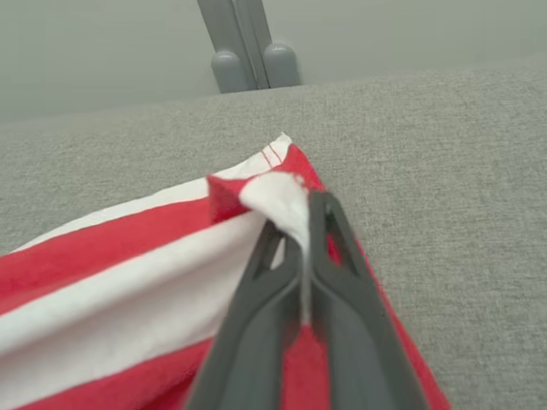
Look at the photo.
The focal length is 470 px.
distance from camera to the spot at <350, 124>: 25.8 cm.
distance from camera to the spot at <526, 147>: 21.5 cm.
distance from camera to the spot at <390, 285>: 18.1 cm.
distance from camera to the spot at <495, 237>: 18.6 cm.
